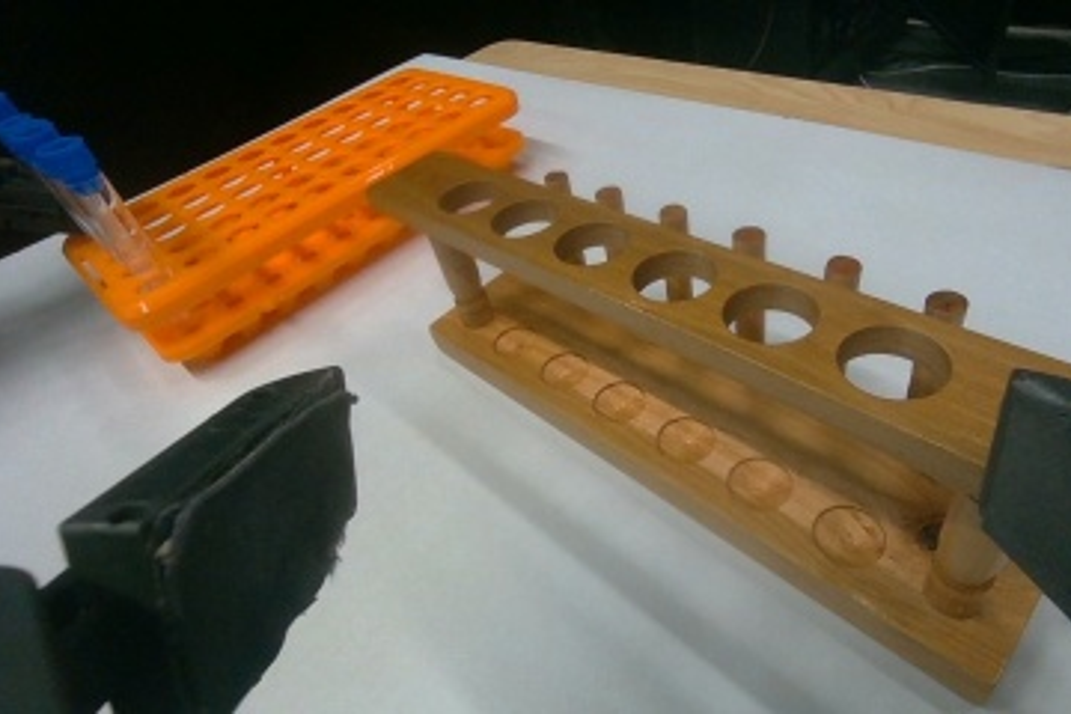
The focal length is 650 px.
Prompt: For a 3 centimetres opening, is the blue cap seen at [63, 159] narrow enough? (Y/N)
Response: Y

